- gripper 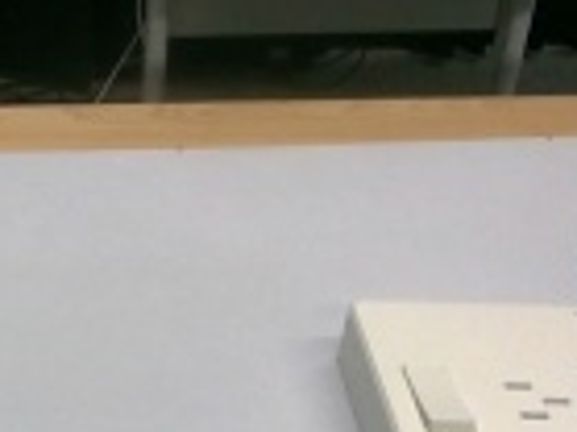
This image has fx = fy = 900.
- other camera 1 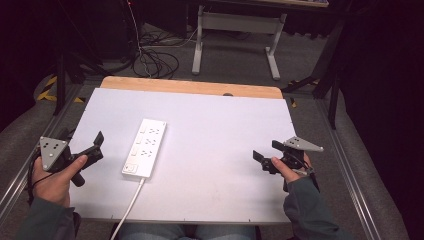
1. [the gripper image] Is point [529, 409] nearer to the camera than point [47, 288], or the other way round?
Point [529, 409]
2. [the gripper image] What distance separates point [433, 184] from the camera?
48 centimeters
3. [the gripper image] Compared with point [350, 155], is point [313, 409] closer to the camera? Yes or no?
Yes
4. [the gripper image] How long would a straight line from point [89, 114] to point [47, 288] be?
22 centimeters
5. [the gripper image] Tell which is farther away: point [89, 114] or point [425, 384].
Point [89, 114]
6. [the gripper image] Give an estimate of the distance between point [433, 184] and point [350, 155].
5 centimeters
